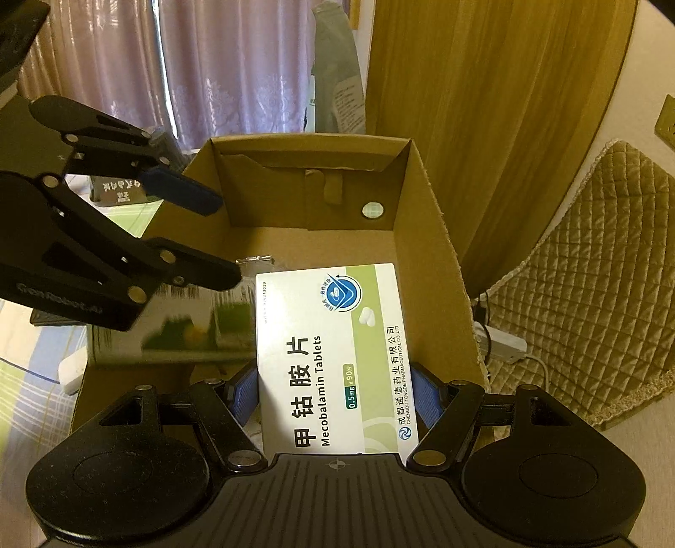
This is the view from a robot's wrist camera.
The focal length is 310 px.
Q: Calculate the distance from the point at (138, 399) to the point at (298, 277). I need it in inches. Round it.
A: approx 3 in
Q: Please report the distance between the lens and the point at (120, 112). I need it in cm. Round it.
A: 110 cm.
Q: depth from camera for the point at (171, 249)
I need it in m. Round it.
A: 0.12 m, roughly.
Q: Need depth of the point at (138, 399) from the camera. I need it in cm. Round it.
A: Maybe 7 cm.
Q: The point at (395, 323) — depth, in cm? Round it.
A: Around 13 cm.
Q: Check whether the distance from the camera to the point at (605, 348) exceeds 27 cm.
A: yes
